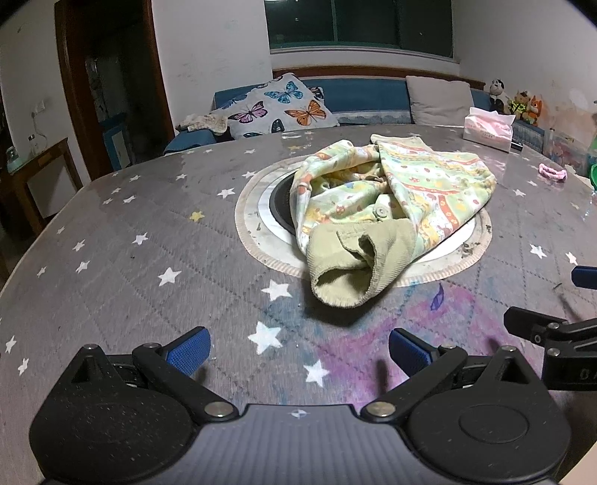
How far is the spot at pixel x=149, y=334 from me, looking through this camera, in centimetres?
19.1 cm
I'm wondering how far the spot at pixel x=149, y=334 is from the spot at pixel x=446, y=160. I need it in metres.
0.459 m
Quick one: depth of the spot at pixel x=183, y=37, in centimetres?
131.0 cm
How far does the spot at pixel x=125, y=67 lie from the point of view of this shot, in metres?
2.461 m
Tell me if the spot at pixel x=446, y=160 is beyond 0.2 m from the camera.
yep
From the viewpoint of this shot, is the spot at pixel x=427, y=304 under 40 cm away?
yep
